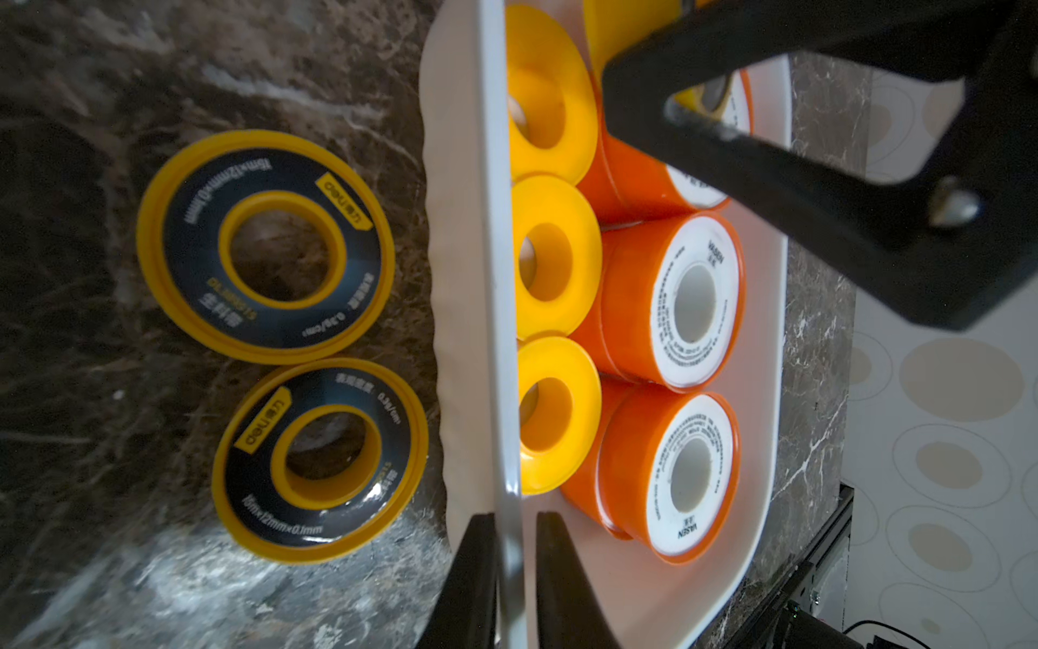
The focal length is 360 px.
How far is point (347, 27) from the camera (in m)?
0.12
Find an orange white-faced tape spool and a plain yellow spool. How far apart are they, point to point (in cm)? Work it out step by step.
Orange white-faced tape spool: at (668, 463), depth ~ 15.2 cm
Plain yellow spool: at (560, 409), depth ~ 14.7 cm
Gap in the image plane ~ 5.1 cm
Depth gap = 15.2 - 14.7 = 0.5 cm
Total distance = sqrt(gap in the image plane**2 + depth gap**2) = sqrt(5.1**2 + 0.5**2) = 5.1 cm
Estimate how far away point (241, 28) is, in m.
0.10
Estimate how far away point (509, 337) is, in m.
0.08
